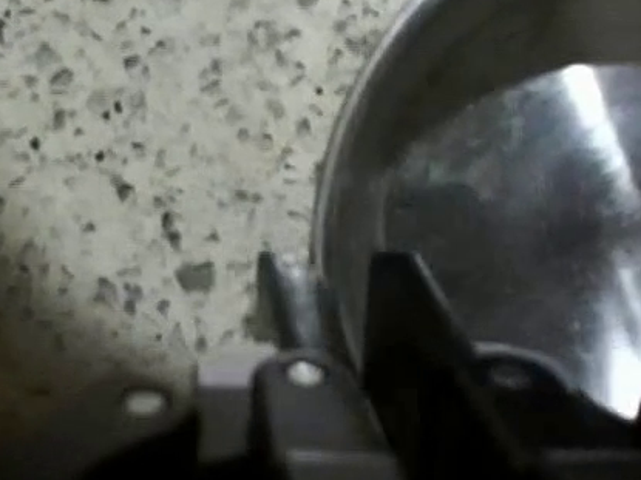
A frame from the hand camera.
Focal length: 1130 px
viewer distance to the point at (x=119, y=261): 209 mm
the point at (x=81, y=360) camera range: 212 mm
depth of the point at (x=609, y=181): 205 mm
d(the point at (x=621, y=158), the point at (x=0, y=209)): 110 mm
